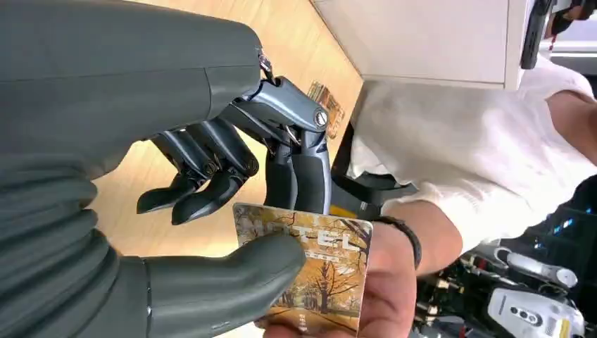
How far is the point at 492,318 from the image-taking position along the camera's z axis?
1.184 m

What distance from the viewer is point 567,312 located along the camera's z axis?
3.619ft

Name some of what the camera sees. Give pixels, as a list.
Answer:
- hotel key card [324, 271]

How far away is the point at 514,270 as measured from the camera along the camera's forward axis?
133.3cm
